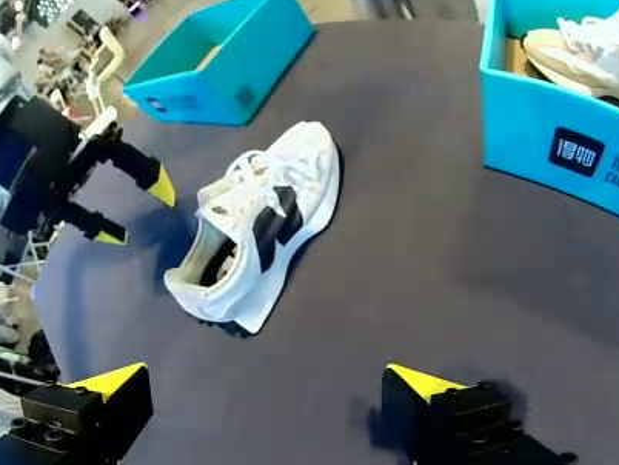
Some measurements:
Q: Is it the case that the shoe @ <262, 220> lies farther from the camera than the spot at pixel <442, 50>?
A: no
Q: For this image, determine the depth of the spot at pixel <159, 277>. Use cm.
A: 48.8 cm
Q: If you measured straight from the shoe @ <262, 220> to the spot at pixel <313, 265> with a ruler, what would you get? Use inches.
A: 3.4 in
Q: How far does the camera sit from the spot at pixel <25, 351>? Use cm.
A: 220.1 cm
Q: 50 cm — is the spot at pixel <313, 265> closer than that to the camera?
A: yes
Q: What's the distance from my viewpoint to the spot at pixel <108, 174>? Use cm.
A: 76.8 cm
